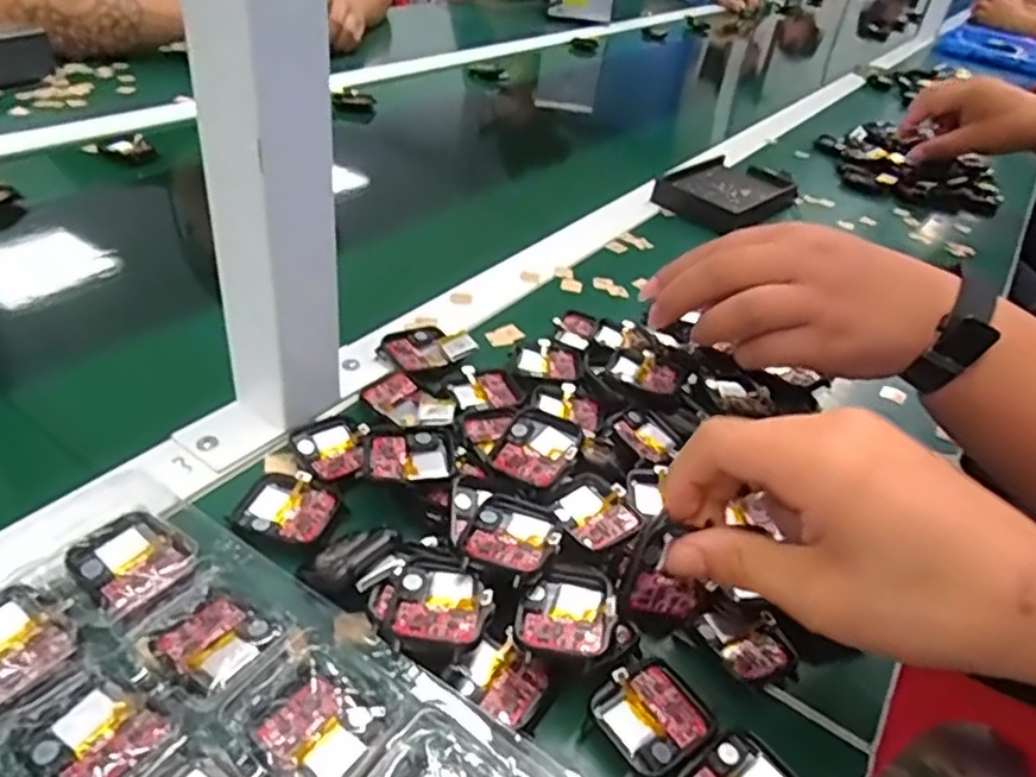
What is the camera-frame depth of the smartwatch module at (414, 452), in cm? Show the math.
Opposite edges: (364, 457), (453, 454)
True size across the line of sight ≈ 4.3 cm
Size in the image = √((453 − 364)² + (457 − 454)²) = 89 px
Focal length ≈ 740 px
Depth = focal length × true size / size in the image = 740 × 4.3 / 89 = 35.8 cm
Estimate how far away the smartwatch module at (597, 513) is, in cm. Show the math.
Opposite edges: (576, 476), (617, 544)
True size across the line of sight ≈ 3.7 cm
Size in the image = √((617 − 576)² + (544 − 476)²) = 79 px
Depth = focal length × true size / size in the image = 740 × 3.7 / 79 = 34.7 cm
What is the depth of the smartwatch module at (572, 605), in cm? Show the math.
Opposite edges: (515, 617), (618, 617)
True size across the line of sight ≈ 4.1 cm
Size in the image = 618 − 515 = 103 px
Depth = focal length × true size / size in the image = 740 × 4.1 / 103 = 29.5 cm
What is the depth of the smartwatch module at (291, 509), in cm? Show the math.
Opposite edges: (244, 497), (334, 518)
True size across the line of sight ≈ 4.3 cm
Size in the image = √((334 − 244)² + (518 − 497)²) = 92 px
Depth = focal length × true size / size in the image = 740 × 4.3 / 92 = 34.6 cm
